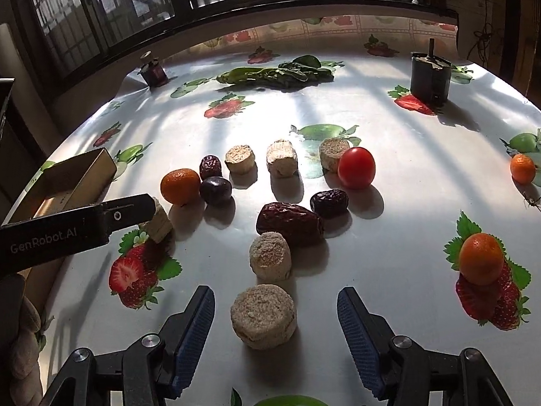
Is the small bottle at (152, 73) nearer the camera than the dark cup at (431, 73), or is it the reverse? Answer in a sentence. Between the small bottle at (152, 73) and the dark cup at (431, 73), the one that comes first in depth is the dark cup.
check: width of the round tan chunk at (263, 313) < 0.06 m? yes
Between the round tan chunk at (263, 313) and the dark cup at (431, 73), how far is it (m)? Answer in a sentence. Measured point to point, the dark cup at (431, 73) and the round tan chunk at (263, 313) are 0.334 m apart.
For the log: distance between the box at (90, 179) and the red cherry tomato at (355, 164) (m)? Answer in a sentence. The box at (90, 179) and the red cherry tomato at (355, 164) are 0.290 m apart.
